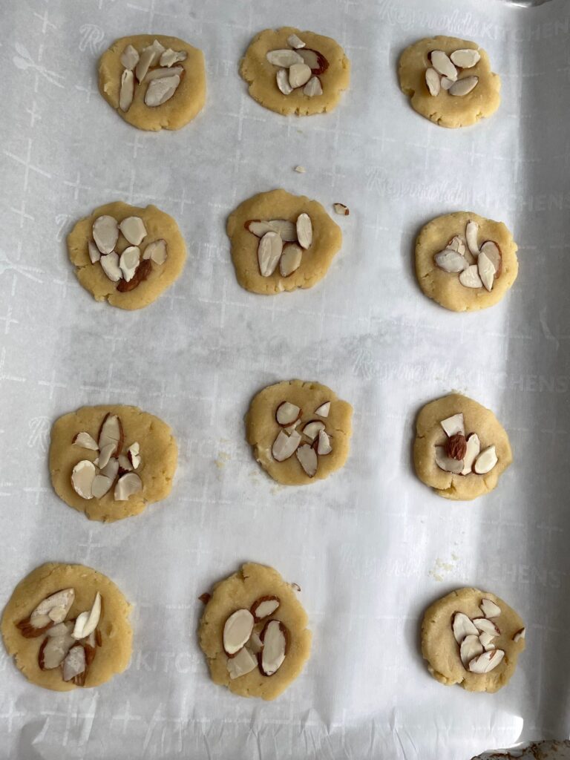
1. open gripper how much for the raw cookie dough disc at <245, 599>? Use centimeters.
About 4.2 centimeters, judging by the image.
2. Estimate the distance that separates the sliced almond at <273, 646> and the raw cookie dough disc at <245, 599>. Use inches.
Approximately 0.9 inches.
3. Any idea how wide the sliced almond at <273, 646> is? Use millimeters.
I'd put it at 9 millimeters.
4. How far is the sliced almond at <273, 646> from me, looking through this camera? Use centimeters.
40.9 centimeters.
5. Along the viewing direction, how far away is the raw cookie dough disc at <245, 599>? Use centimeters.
It's roughly 41.2 centimeters from the lens.
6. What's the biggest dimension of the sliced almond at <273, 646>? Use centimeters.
Best guess, 2.2 centimeters.
